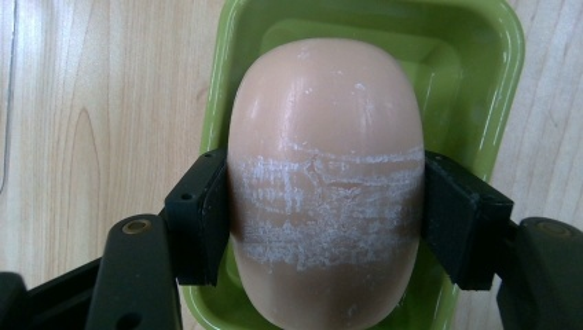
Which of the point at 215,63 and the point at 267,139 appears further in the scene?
the point at 215,63

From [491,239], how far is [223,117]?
79 millimetres

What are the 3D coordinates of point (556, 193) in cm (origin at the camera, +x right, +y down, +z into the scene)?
(10.3, 1.1, 11.5)

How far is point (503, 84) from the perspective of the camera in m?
0.08

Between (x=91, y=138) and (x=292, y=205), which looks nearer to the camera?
(x=292, y=205)

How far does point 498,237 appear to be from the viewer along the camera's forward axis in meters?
0.06

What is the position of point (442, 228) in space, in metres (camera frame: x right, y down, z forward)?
(0.037, 0.016, 0.072)

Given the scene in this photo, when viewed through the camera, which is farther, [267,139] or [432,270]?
[432,270]

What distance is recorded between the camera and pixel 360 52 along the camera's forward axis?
69mm

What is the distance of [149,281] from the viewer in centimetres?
5.0

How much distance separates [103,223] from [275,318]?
0.370 ft

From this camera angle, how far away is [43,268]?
0.15 metres

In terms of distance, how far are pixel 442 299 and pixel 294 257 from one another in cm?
5.4

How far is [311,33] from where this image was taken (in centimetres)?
10.3

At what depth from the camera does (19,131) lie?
0.483 ft

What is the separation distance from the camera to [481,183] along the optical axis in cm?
6.9

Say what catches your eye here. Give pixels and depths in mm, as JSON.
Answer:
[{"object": "green tray", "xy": [495, 83], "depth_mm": 85}]
